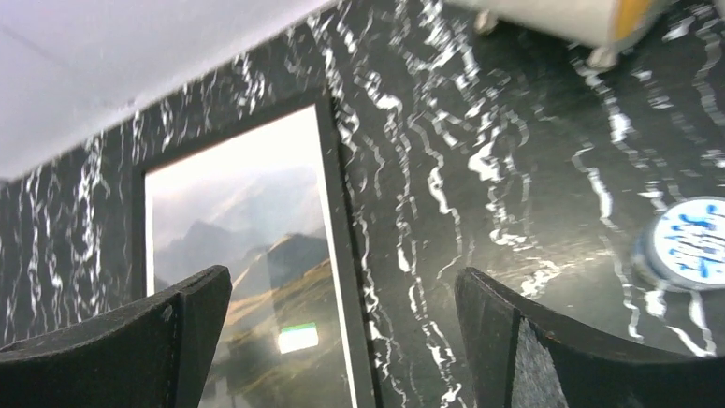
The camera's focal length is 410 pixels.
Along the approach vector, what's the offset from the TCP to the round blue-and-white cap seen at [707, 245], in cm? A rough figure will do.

8 cm.

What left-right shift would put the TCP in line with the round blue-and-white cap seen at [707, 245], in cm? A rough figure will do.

Right: 25 cm.

